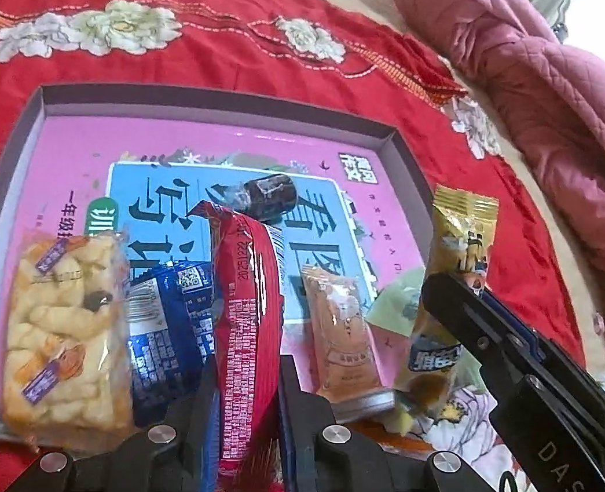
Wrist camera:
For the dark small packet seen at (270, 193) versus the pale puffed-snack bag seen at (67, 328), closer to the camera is the pale puffed-snack bag.
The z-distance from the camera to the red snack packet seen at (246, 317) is 10cm.
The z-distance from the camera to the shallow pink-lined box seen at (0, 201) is 14cm.
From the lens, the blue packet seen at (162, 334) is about 14cm away.
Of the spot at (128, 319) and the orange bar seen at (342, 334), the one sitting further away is the orange bar seen at (342, 334).
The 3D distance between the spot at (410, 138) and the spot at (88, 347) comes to 36cm.
